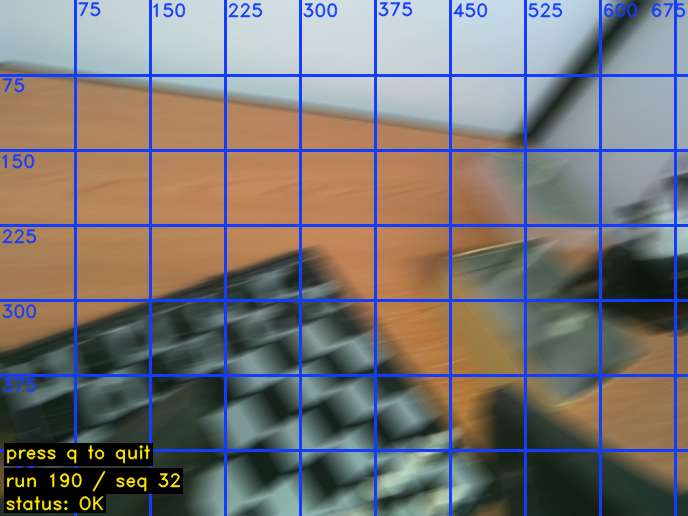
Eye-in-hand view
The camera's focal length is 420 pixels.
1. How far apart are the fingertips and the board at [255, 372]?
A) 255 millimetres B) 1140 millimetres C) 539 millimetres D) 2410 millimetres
A) 255 millimetres
